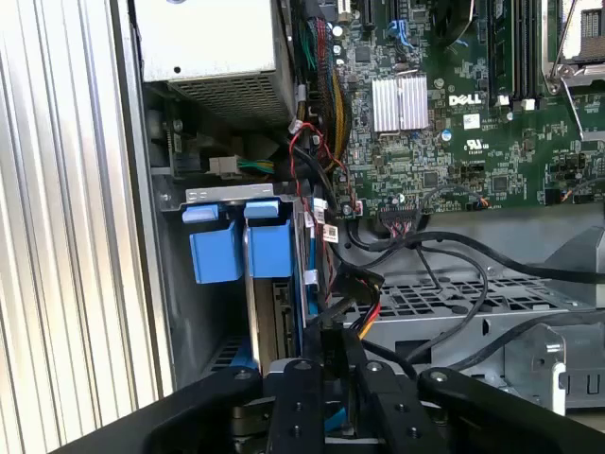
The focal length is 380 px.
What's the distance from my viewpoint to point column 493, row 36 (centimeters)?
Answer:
29.2 cm
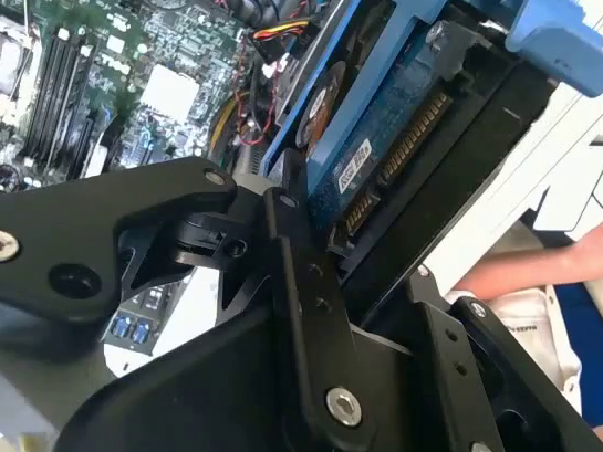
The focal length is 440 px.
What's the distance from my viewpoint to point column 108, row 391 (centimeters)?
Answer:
6.0 cm
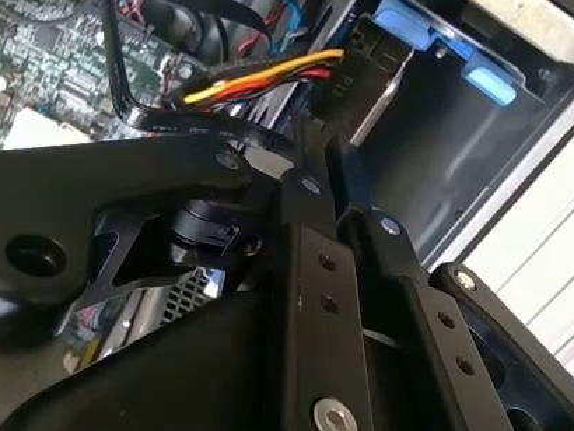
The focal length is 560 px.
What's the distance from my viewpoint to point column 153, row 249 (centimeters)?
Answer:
10.7 cm
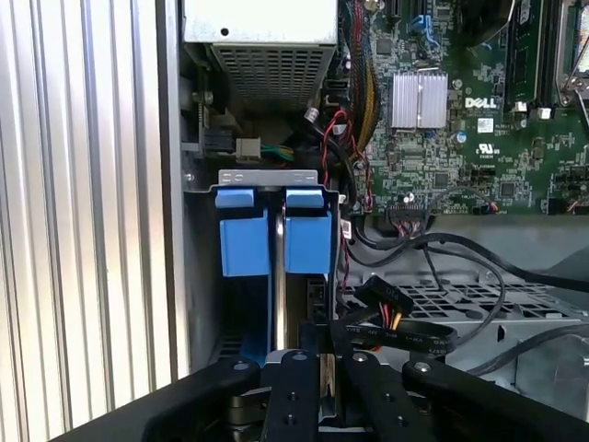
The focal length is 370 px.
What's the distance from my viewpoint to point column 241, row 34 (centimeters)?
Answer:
14.6 cm
